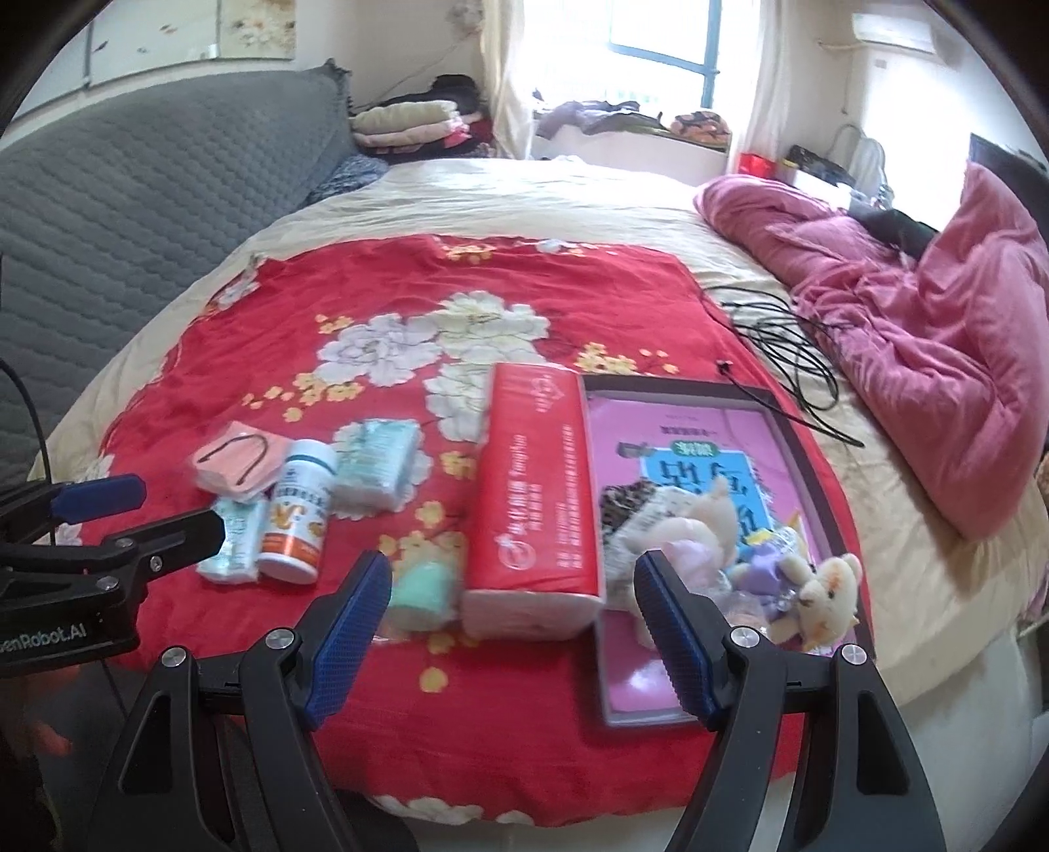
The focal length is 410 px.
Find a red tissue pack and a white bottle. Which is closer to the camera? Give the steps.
Red tissue pack: at (535, 497), depth: about 22.4 cm
White bottle: at (295, 517), depth: about 25.6 cm
Compare the depths: 22.4 < 25.6
Closer: red tissue pack
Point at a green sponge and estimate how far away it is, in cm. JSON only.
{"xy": [419, 590], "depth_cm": 23.1}
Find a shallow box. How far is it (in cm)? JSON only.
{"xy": [796, 459], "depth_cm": 32.9}
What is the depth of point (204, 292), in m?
0.596
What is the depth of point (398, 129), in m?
1.371
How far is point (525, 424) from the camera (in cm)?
25.9
